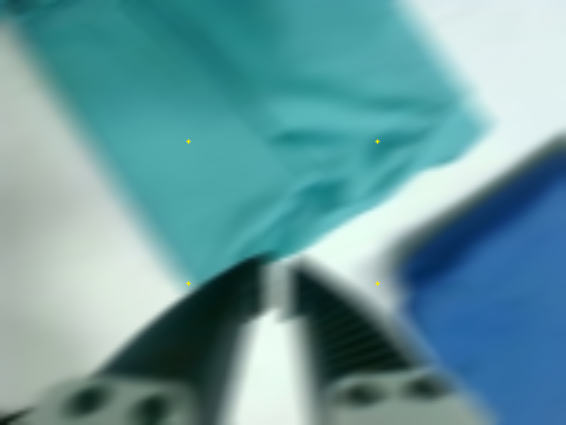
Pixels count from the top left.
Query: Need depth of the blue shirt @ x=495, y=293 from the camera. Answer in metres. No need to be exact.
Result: It's about 0.20 m away.
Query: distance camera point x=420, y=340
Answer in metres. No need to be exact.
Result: Looks like 0.20 m.
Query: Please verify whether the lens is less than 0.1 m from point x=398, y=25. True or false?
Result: false
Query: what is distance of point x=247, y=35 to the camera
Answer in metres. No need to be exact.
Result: The depth is 0.17 m.
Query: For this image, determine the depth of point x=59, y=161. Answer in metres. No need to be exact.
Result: I'd estimate 0.18 m.
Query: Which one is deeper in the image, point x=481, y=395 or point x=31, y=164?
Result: Point x=481, y=395.
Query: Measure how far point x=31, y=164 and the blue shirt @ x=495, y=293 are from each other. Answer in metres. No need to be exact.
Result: Just about 0.23 m.
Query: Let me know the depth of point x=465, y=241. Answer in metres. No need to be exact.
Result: Point x=465, y=241 sits about 0.20 m away.
